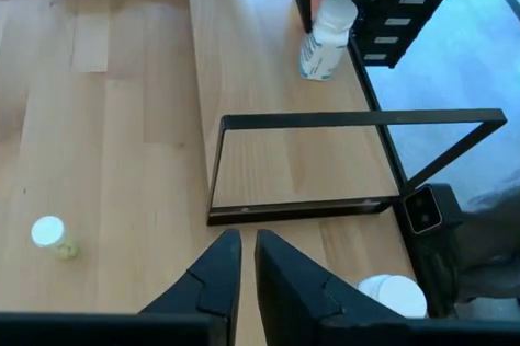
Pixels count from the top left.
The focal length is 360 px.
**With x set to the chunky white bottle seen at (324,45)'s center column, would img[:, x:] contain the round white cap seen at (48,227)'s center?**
no

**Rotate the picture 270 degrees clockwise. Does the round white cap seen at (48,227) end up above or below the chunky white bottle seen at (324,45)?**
below

